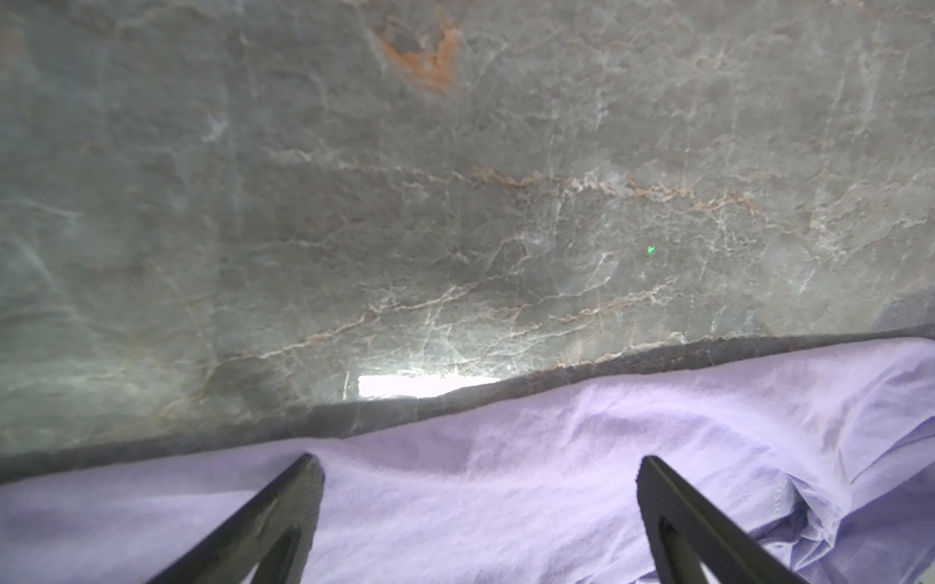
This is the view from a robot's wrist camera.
[INFO] planar end effector move to the lavender cloth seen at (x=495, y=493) (cm): right: 0.8 / down: 4.0
[INFO] the lavender cloth forward separation from the fingertips along the gripper's pointing direction (cm): 2.0
